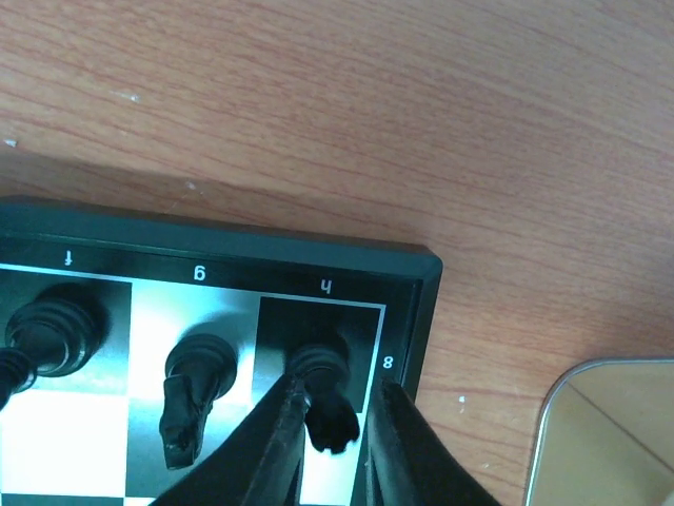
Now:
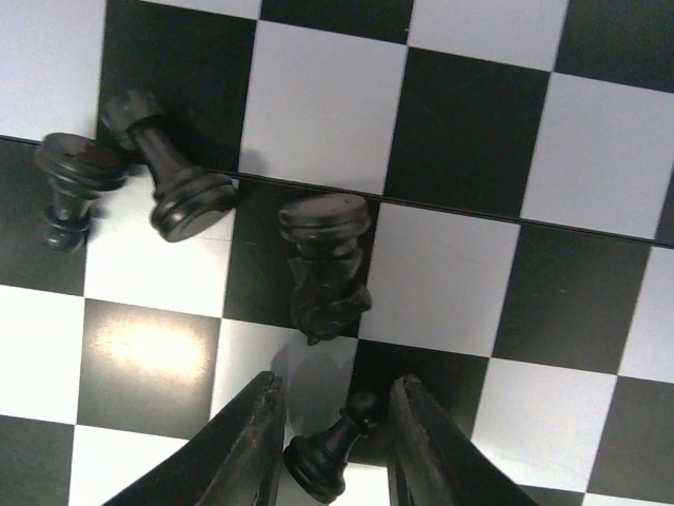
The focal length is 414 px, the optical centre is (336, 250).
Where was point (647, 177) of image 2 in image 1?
out of view
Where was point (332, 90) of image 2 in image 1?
out of view
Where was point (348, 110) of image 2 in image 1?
out of view
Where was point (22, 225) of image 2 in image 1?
out of view
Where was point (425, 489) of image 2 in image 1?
on the gripper
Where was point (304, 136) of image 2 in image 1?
out of view
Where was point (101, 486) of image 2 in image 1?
out of view
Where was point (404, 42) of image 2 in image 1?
out of view
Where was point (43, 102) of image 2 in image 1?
out of view
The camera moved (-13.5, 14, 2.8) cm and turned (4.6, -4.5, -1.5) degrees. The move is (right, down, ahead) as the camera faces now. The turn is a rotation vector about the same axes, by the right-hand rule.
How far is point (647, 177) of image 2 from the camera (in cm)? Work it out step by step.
In image 1: out of view, so can't triangulate
Estimated depth ≈ 9.1 cm
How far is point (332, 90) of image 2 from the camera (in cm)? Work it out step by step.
In image 1: out of view, so can't triangulate
Estimated depth ≈ 8.7 cm
